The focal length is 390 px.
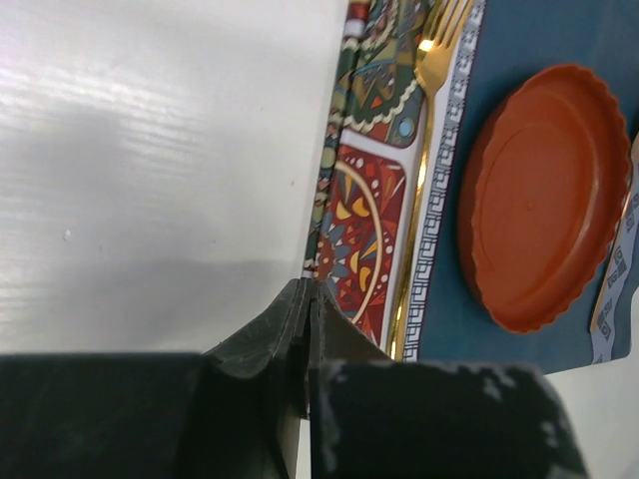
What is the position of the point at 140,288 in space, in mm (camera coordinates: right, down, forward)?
(-72, 18, 152)

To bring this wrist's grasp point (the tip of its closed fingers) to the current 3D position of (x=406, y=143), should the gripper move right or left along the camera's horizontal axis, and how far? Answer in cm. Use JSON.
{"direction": "right", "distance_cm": 4.8}

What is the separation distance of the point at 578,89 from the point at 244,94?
228 mm

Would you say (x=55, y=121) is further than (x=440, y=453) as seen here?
Yes

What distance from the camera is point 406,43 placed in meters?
0.188

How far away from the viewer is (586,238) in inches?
12.07

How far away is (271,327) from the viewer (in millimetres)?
94

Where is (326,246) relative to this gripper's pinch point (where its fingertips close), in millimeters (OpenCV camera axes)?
(6, -14, 35)

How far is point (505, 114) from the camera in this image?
23.0 centimetres

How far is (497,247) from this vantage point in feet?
0.852

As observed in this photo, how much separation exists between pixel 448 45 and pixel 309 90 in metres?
0.084

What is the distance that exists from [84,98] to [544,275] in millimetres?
308

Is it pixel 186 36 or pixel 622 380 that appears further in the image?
pixel 622 380

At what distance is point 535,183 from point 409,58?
0.137 m

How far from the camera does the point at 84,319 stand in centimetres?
14.4

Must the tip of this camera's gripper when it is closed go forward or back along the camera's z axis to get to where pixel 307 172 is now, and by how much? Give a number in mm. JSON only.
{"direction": "forward", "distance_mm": 30}

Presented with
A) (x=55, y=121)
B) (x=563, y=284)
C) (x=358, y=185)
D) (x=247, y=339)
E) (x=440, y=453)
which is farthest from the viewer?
(x=563, y=284)

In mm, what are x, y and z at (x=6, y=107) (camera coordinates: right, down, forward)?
(-99, -42, 120)

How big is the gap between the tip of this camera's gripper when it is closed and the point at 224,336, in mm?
54

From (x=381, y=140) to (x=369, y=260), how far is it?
6.1 centimetres

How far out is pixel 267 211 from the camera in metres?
0.173

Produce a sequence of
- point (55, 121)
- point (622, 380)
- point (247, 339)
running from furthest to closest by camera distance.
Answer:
point (622, 380) > point (55, 121) > point (247, 339)

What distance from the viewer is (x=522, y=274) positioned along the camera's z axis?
0.282 meters

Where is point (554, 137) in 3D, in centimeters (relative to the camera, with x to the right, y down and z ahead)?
(15.9, -7.3, 26.6)

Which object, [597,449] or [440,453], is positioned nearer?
[440,453]

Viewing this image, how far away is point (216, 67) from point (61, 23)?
50 mm

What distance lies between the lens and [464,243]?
8.92 inches
